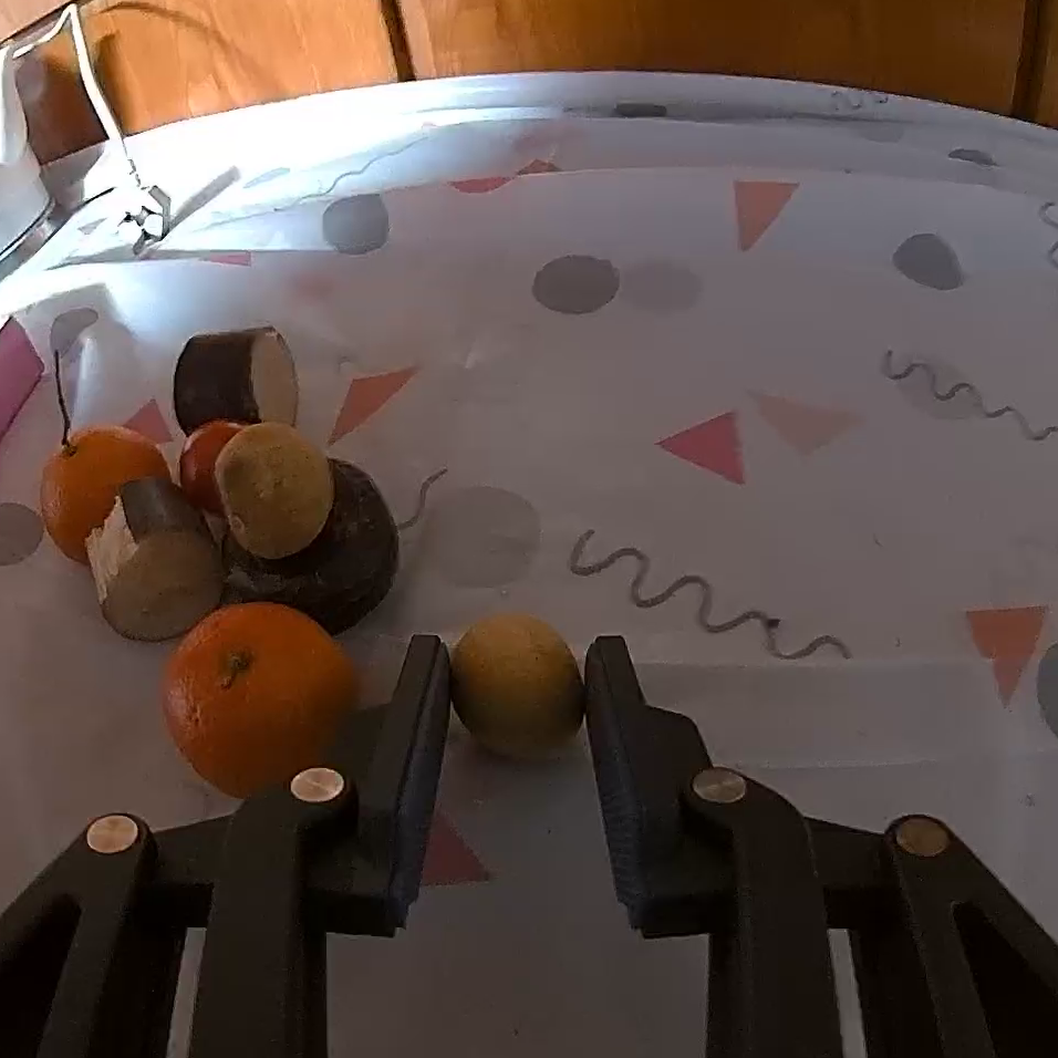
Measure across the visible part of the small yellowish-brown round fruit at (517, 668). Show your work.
Actual size: about 2.7 cm
Edge pixels: (517, 613), (517, 758)
Apparent size = 758 - 613 = 145 px
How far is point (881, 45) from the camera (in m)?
0.291
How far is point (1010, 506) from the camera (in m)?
0.151
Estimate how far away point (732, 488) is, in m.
0.170
